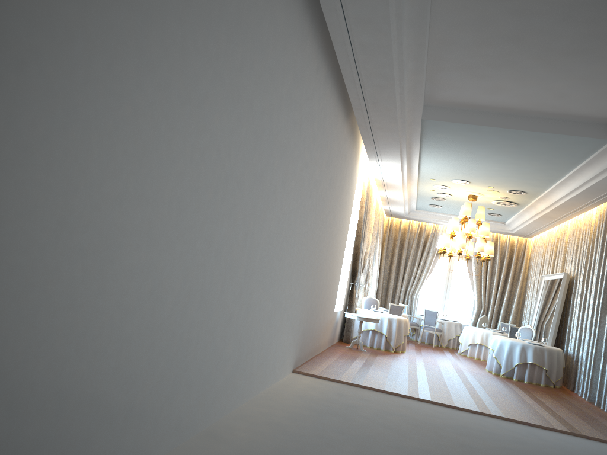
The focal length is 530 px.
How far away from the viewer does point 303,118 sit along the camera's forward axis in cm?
609

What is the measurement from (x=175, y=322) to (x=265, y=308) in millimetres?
2263

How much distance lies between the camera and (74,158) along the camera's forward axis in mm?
2314

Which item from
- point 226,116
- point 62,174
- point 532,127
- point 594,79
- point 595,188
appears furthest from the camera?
point 595,188

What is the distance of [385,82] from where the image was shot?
682cm

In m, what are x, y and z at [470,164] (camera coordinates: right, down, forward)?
(3.51, -1.31, 11.02)

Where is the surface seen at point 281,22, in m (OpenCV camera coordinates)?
(-0.20, -1.87, 4.77)

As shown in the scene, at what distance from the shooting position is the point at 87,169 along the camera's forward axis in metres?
2.42

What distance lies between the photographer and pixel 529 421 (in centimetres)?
722

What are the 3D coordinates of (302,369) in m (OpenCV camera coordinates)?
(-0.02, 2.17, 7.98)

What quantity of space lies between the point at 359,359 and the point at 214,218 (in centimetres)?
709

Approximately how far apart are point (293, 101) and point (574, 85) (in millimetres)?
4042

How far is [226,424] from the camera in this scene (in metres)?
4.75

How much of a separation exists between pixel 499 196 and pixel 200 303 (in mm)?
11326

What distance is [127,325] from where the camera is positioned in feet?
9.80

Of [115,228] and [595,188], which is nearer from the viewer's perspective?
[115,228]

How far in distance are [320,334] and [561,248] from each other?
8018 millimetres

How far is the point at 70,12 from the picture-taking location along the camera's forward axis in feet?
7.06

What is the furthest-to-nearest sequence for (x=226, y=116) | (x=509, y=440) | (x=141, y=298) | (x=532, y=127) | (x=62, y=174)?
(x=532, y=127)
(x=509, y=440)
(x=226, y=116)
(x=141, y=298)
(x=62, y=174)

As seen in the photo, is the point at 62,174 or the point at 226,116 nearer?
the point at 62,174

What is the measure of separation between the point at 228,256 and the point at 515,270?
15.9 metres

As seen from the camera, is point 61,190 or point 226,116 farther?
point 226,116

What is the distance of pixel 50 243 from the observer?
2.25m
